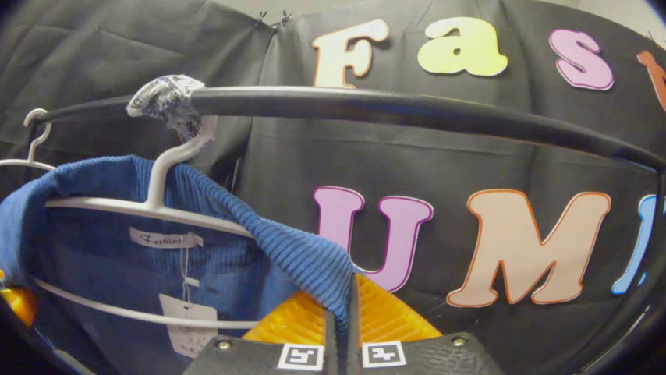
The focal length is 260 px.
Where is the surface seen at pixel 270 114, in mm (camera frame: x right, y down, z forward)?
(-32, -42, 119)

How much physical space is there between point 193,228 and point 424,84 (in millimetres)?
600

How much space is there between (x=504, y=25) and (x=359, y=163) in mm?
629

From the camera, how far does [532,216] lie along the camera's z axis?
372 millimetres

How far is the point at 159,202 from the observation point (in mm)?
121

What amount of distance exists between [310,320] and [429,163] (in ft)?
1.612

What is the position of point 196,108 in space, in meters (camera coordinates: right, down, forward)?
(-0.077, -0.049, 0.118)

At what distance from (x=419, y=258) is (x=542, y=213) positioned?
0.297 metres

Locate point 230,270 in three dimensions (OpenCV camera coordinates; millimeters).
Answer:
(-70, 65, 151)

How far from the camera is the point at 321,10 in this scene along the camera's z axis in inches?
32.30

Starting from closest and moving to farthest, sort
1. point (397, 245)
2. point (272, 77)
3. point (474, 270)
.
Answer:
point (474, 270) < point (397, 245) < point (272, 77)

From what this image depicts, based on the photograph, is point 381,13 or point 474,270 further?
point 381,13

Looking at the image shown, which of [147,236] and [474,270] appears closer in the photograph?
[147,236]

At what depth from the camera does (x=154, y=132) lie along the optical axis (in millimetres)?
564

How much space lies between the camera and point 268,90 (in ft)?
0.376

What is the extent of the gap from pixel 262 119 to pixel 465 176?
2.189 feet

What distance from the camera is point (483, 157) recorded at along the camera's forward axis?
17.73 inches

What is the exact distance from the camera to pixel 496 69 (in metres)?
0.438

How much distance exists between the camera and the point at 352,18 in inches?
26.91

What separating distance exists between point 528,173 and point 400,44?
522 mm

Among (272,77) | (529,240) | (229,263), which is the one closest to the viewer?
(229,263)

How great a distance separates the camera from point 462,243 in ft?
1.518

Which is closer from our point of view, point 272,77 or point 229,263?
point 229,263
